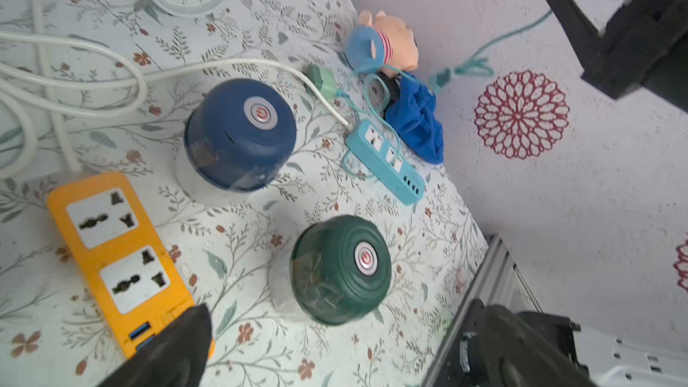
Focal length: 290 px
Which way is the orange power strip at (120, 253), left or right of the gripper jaws?
left

What's the distance to the orange power strip at (120, 253) from the camera position?
about 0.214 m

